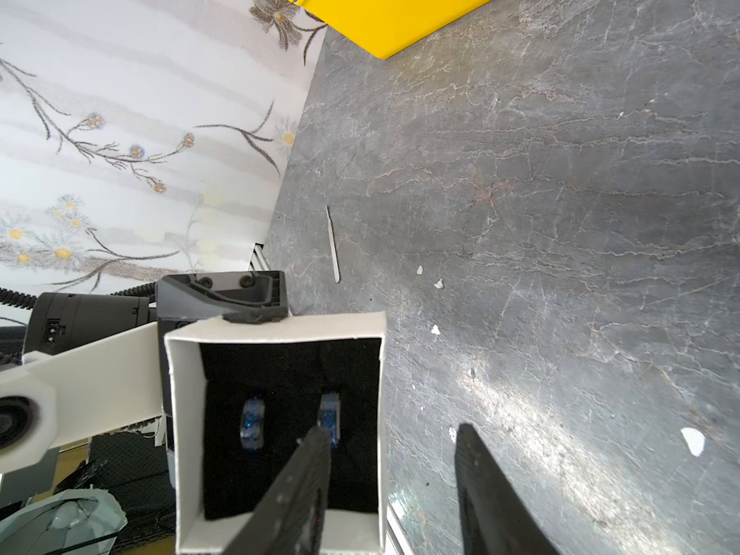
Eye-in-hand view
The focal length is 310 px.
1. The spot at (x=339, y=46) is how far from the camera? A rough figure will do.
~52 centimeters
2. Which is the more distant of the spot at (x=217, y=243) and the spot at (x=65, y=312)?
the spot at (x=217, y=243)
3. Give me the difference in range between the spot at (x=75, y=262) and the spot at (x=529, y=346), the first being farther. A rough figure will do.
~36 centimeters
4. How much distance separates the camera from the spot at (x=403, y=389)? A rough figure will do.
~32 centimeters
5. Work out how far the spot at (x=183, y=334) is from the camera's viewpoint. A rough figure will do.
~11 centimeters
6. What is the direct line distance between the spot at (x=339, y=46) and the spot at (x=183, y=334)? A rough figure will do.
~55 centimeters
